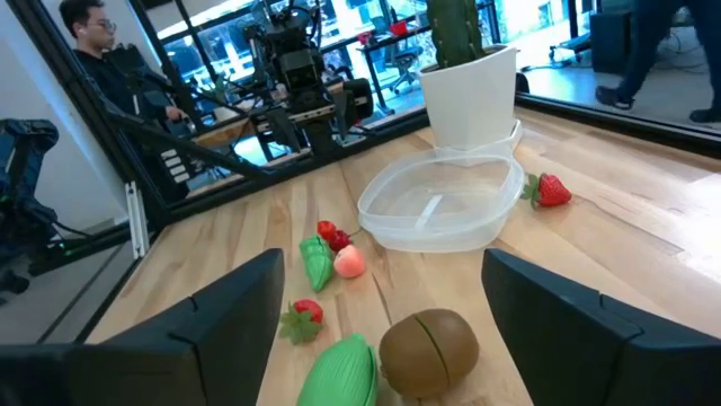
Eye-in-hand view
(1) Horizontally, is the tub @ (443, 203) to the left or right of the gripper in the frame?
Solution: Right.
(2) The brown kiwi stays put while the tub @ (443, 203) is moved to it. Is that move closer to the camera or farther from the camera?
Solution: Closer.
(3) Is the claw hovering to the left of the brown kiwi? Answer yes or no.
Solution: Yes.
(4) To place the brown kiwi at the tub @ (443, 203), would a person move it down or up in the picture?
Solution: Up.
